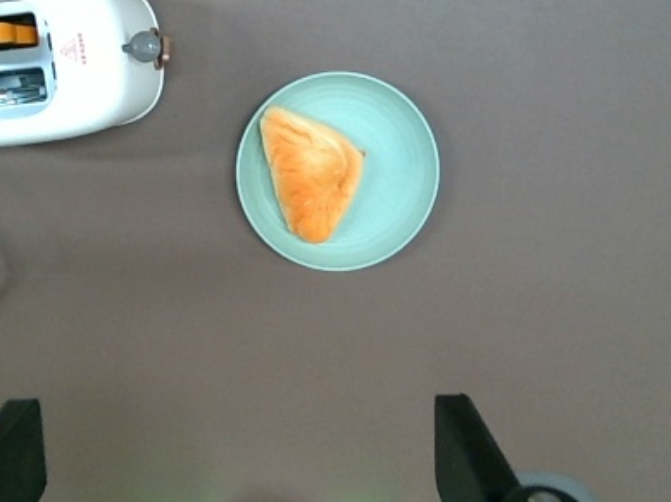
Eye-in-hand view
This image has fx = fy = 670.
**Question:** How far to go forward till I'm level with the button located at x=144, y=45?
**Answer:** About 380 millimeters, forward only.

**Question:** In the camera on the hand, the button located at x=144, y=45 is how much up or down from the gripper center line?
**Answer:** I'd say 96 millimeters up.

**Question:** Relative to the TCP, is the button located at x=144, y=45 off to the right? (yes/no)
**Answer:** no

